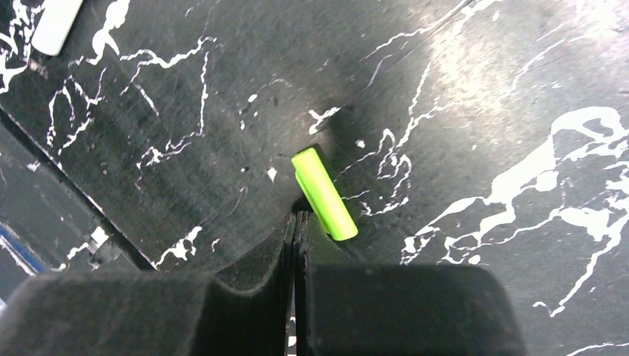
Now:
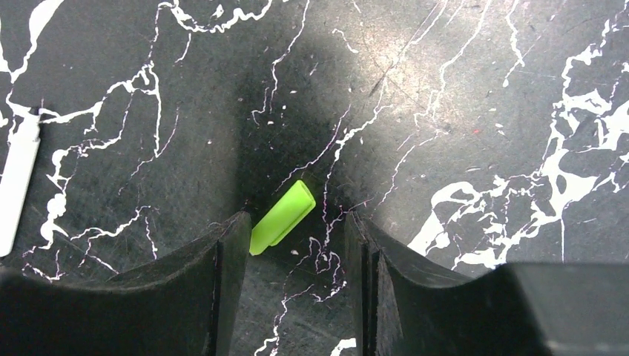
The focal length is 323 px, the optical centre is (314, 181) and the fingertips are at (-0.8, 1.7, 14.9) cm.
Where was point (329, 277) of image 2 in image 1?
[390, 187]
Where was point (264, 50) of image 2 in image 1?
out of view
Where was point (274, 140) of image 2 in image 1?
out of view
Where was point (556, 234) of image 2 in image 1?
out of view
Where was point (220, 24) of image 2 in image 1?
out of view
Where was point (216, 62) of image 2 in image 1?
out of view
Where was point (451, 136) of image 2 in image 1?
[619, 38]
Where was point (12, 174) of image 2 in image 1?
out of view
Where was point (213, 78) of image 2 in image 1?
out of view
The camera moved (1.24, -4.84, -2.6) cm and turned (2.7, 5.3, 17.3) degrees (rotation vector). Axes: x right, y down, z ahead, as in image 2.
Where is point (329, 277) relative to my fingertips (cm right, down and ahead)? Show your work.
Same point in image 1: (390, 187)
Lens distortion: small
Without the rotation = (390, 187) rotated by (-2.7, -5.3, -17.3) degrees = (360, 184)
Disparity in y = 184 - 277 = -93 px
Pixels from centre = 184 - 181 = 3 px
Depth = (focal length * move down - pixels from centre * move ahead) / disparity = (323 * (-4.84) - 3 * (-2.6)) / (-93) = (-1563.32 - (-7.8)) / (-93) = -1555.52 / (-93) = 16.7 cm
Right of the camera = (x - centre x) * depth / focal length = (329 - 314) * 16.7 / 323 = 0.8 cm
Down from the camera = (y - centre y) * depth / focal length = (277 - 181) * 16.7 / 323 = 5.0 cm
Offset = (right, down, depth) - fingertips = (0.8, 5.0, 16.7) - (-0.8, 1.7, 14.9) = (1.6, 3.3, 1.8) cm
Between the fingers? no
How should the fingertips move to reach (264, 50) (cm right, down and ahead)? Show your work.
Same point in image 1: out of view, so can't triangulate
Depth by eye ≈ 13.3 cm
Right of the camera = (x - centre x) * depth / focal length = (264 - 314) * 13.3 / 323 = -2.1 cm
Down from the camera = (y - centre y) * depth / focal length = (50 - 181) * 13.3 / 323 = -5.4 cm
Offset = (right, down, depth) - fingertips = (-2.1, -5.4, 13.3) - (-0.8, 1.7, 14.9) = (-1.3, -7.1, -1.6) cm
Between the fingers? no
